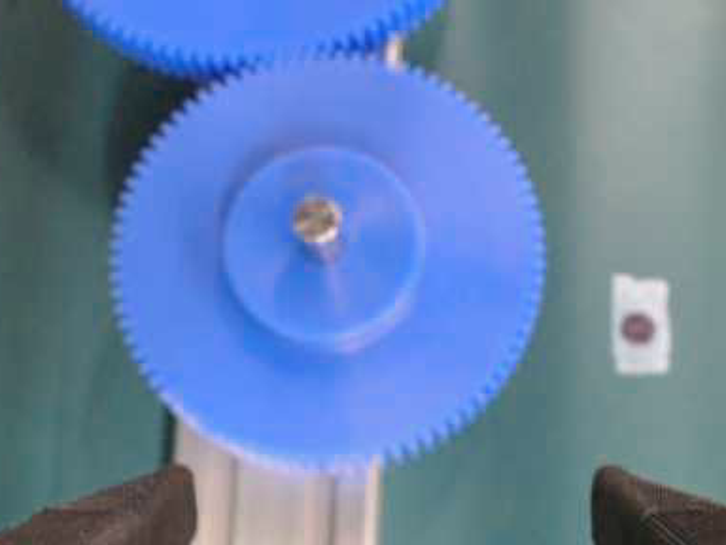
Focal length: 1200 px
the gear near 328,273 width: 0.120 metres.
